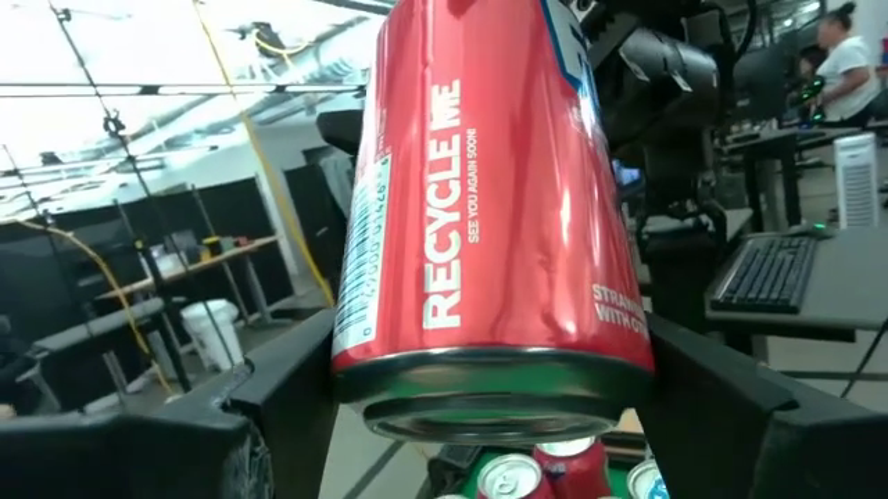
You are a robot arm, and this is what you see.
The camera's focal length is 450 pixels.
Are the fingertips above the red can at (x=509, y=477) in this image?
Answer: Yes.
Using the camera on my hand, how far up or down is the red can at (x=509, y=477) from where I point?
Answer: Just 0.262m down.
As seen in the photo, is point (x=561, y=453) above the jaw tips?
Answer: No.
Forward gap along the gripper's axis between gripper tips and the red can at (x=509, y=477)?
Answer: Estimated 0.205m.
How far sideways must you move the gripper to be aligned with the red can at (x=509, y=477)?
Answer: 0.044m to the right, approximately.
